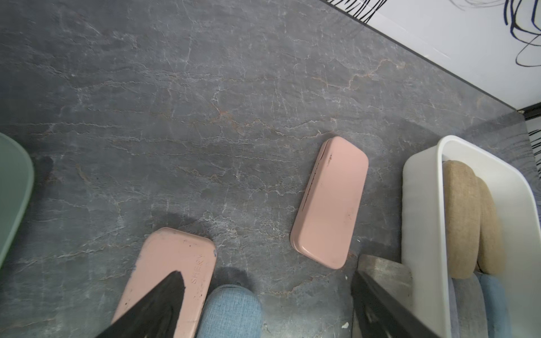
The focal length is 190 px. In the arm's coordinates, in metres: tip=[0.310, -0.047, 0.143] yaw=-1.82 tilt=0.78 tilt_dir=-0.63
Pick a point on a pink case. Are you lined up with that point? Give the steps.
Pink case: pixel (322, 231)
Where the gripper would land if lowered vertically: (228, 246)
Offset right in the image ≈ 0.109 m
Offset up in the image ≈ 0.014 m
Image right, in the arm's axes = (cos(yaw), sin(yaw)) = (cos(-1.82), sin(-1.82)) = (-0.247, -0.969)
Image up, in the arm's axes = (-sin(yaw), cos(yaw)) = (0.969, -0.247)
Move = offset right · image right + offset up · image up = 0.109 · (-0.247, -0.969) + 0.014 · (0.969, -0.247) = (-0.013, -0.109) m
New position = tip + move = (0.310, -0.047) + (-0.013, -0.109) = (0.297, -0.156) m
Distance to move = √((-0.013)² + (-0.109)²) = 0.110 m
Lined up (within 0.02 m)? 0.110 ≥ 0.02, so no
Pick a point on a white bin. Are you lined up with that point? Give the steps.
White bin: pixel (423, 218)
Where the gripper would land if lowered vertically: (228, 246)
Offset right in the image ≈ 0.267 m
Offset up in the image ≈ 0.029 m
Image right, in the arm's axes = (cos(yaw), sin(yaw)) = (cos(-1.82), sin(-1.82)) = (-0.247, -0.969)
Image up, in the arm's axes = (-sin(yaw), cos(yaw)) = (0.969, -0.247)
Move = offset right · image right + offset up · image up = 0.267 · (-0.247, -0.969) + 0.029 · (0.969, -0.247) = (-0.038, -0.266) m
New position = tip + move = (0.310, -0.047) + (-0.038, -0.266) = (0.272, -0.313) m
Distance to move = √((-0.038)² + (-0.266)²) = 0.269 m
Lined up (within 0.02 m)? 0.269 ≥ 0.02, so no
